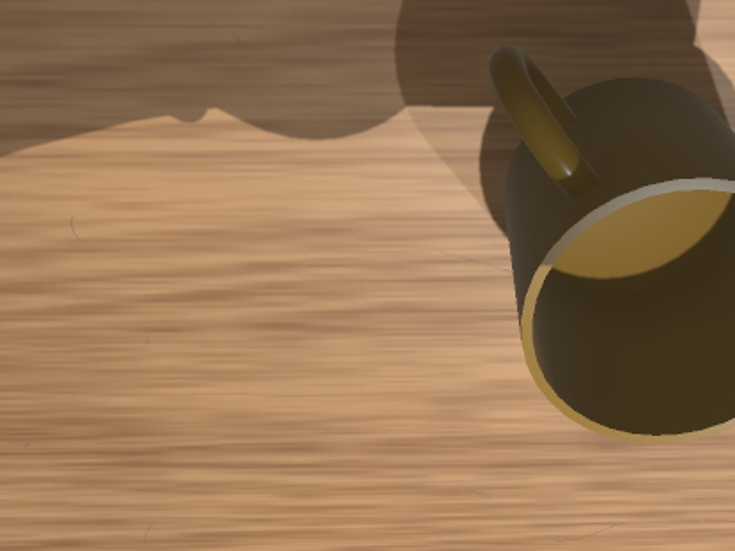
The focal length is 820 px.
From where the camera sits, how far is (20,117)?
29.2 centimetres

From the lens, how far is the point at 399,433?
347 millimetres

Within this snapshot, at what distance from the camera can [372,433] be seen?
34.8 cm

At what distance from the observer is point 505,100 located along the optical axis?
20.5cm

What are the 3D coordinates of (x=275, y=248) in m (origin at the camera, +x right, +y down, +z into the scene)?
(-0.033, -0.010, 0.308)

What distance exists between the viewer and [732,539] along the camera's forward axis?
363 mm

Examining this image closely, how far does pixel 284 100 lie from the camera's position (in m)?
0.28

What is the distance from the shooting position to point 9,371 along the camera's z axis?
1.139 ft

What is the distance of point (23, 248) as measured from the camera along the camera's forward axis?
0.32 meters

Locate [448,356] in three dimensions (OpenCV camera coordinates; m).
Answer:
(0.033, 0.033, 0.325)

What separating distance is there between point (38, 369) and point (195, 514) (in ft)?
0.31

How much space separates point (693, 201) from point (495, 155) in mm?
72
